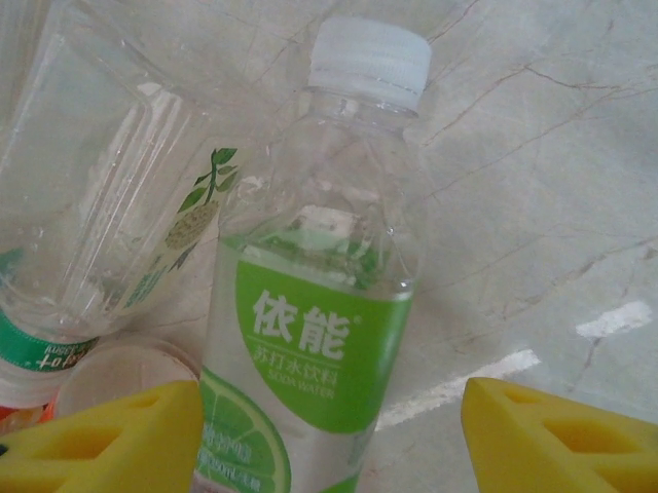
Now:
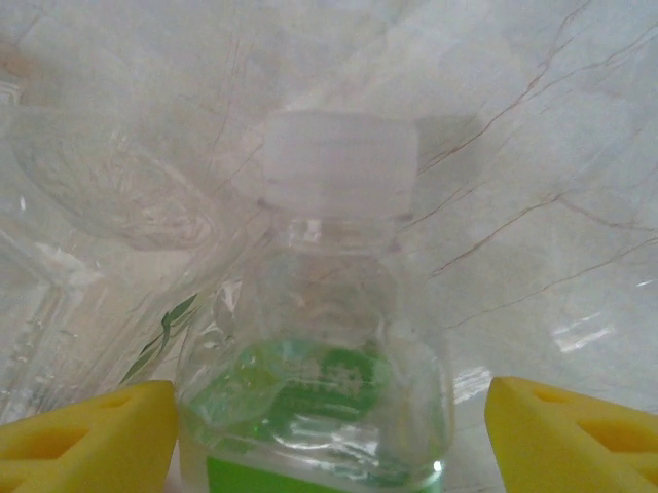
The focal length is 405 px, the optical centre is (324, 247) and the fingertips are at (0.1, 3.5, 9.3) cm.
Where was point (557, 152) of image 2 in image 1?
[524, 27]
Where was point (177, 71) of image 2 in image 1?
out of view
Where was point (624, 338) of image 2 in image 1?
[588, 187]
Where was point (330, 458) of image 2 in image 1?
[326, 264]
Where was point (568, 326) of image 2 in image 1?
[539, 180]
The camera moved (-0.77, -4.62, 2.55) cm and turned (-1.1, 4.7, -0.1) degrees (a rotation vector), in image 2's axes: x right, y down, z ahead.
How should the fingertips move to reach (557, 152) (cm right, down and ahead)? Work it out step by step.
In image 1: (524, 27)
Lens distortion: small
Corrected for the turn = (524, 27) rotated by (1.1, -4.7, 0.1) degrees = (486, 25)
Parallax in y = 25 - 152 = -127 px
Pixels from centre = 25 - 247 = -222 px
Depth = (focal length * move down - pixels from centre * move ahead) / parallax = (405 * (-4.62) - (-222) * 2.55) / (-127) = (-1871.1 - (-566.1)) / (-127) = -1305 / (-127) = 10.3 cm
Right of the camera = (x - centre x) * depth / focal length = (557 - 324) * 10.3 / 405 = 5.9 cm
Down from the camera = (y - centre y) * depth / focal length = (152 - 247) * 10.3 / 405 = -2.4 cm
Offset = (right, down, depth) - fingertips = (5.9, -2.4, 10.3) - (0.1, 3.5, 9.3) = (5.8, -5.9, 1.0) cm
Between the fingers? no
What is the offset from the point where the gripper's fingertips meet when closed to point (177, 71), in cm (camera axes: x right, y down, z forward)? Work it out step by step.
In image 1: out of view, so can't triangulate
Estimated depth ≈ 11.9 cm
Right of the camera = (x - centre x) * depth / focal length = (177 - 324) * 11.9 / 405 = -4.3 cm
Down from the camera = (y - centre y) * depth / focal length = (71 - 247) * 11.9 / 405 = -5.2 cm
Offset = (right, down, depth) - fingertips = (-4.3, -5.2, 11.9) - (0.1, 3.5, 9.3) = (-4.4, -8.7, 2.6) cm
Between the fingers? no
